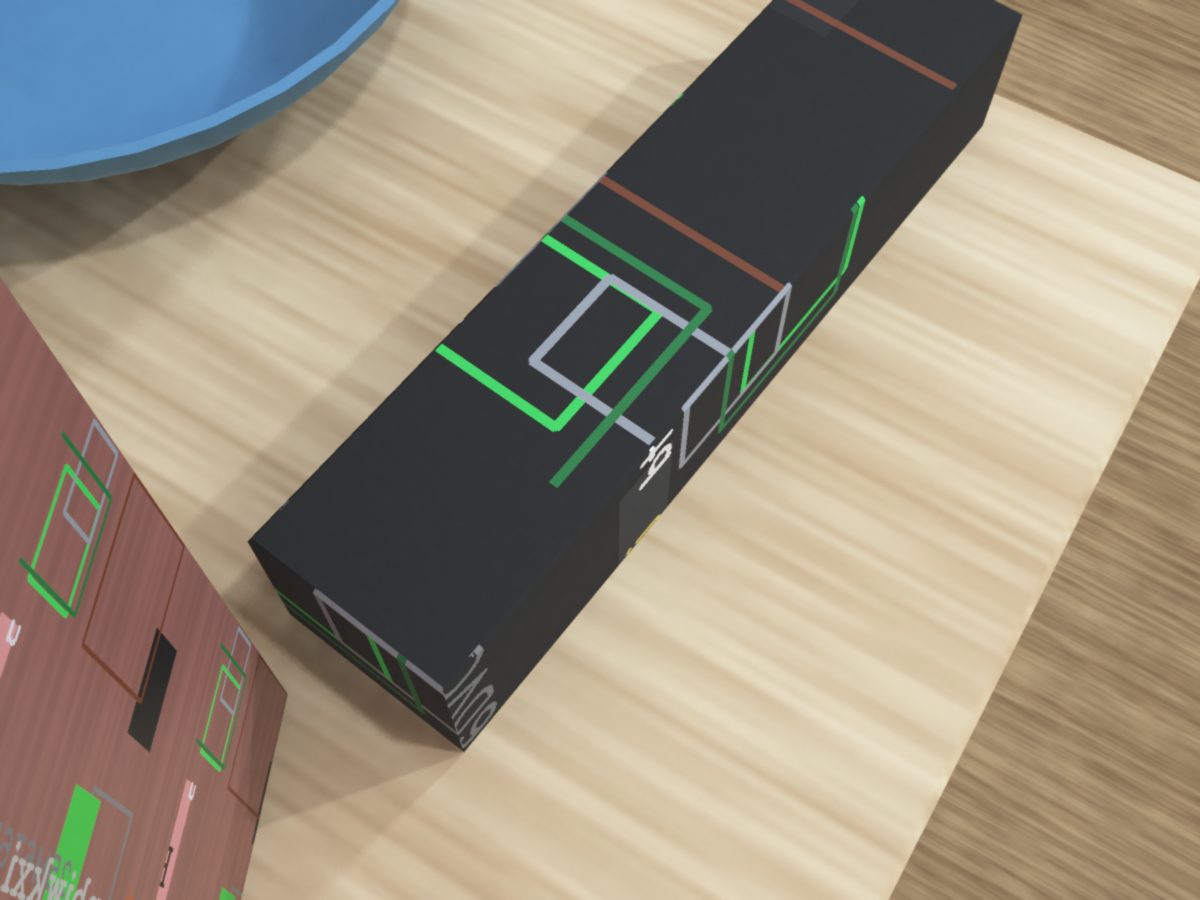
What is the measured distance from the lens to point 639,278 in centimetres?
26.5

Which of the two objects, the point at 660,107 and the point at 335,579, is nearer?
the point at 335,579

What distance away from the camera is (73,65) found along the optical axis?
0.336m

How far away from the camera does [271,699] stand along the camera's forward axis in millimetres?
254

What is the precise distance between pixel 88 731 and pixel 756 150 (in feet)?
0.570

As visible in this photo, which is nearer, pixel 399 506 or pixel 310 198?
pixel 399 506

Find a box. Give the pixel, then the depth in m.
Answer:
(625,348), 0.258 m

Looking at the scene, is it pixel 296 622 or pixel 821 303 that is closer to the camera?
pixel 296 622

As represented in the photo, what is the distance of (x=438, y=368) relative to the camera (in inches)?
10.09

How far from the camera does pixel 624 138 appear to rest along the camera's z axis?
330 mm

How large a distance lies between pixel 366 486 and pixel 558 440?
0.036 meters

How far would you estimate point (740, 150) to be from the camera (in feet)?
0.918

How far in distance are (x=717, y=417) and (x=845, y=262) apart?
4.7cm

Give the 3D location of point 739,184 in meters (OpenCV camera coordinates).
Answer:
(0.028, -0.054, 0.276)

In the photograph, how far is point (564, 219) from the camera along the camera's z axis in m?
0.272

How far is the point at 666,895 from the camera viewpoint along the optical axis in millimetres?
248

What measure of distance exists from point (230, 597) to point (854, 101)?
0.538 ft

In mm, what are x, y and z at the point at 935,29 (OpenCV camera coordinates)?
(72, -91, 295)
